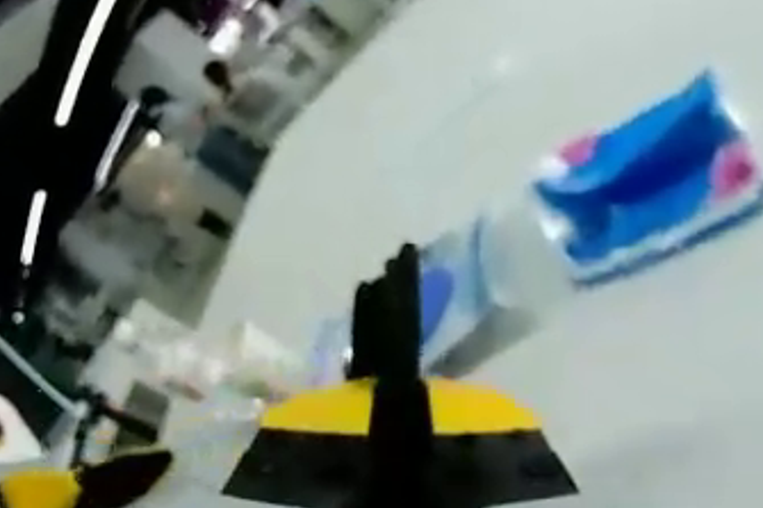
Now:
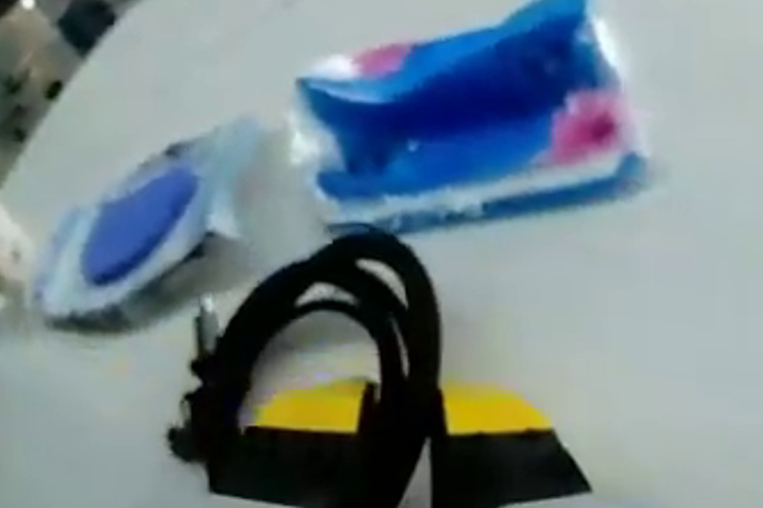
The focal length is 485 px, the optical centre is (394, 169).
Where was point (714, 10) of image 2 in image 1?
out of view
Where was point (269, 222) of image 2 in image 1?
[530, 288]
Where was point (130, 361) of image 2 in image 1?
hidden
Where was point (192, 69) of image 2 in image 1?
[392, 183]
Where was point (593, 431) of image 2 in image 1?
out of view
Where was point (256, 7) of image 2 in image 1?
[431, 119]
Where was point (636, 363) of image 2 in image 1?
out of view
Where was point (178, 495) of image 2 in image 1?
hidden
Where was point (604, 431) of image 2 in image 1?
out of view
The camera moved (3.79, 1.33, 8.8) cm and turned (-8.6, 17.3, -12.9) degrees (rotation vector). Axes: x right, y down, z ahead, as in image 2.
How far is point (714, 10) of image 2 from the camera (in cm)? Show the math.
Match in image 1: out of view, so can't triangulate
Depth by eye ≈ 17.8 cm
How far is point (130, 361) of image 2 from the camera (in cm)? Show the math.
Match in image 1: hidden, so can't triangulate
Depth by eye ≈ 20.6 cm
